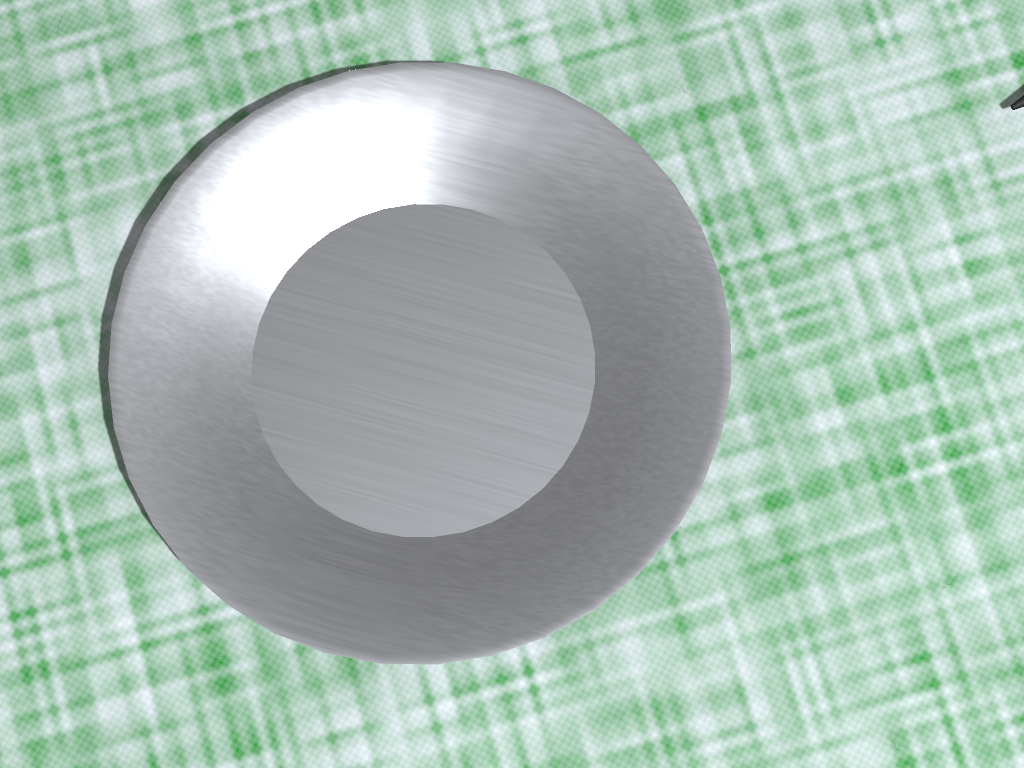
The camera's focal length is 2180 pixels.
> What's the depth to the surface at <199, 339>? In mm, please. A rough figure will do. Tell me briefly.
Roughly 639 mm.
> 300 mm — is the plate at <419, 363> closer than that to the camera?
No
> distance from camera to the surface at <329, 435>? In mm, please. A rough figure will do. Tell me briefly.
Looks like 637 mm.
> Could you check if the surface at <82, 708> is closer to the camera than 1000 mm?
Yes
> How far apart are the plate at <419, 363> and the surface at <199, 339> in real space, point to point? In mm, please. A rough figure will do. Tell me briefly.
65 mm
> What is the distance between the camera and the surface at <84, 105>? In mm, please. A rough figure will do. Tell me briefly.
It's 670 mm away.
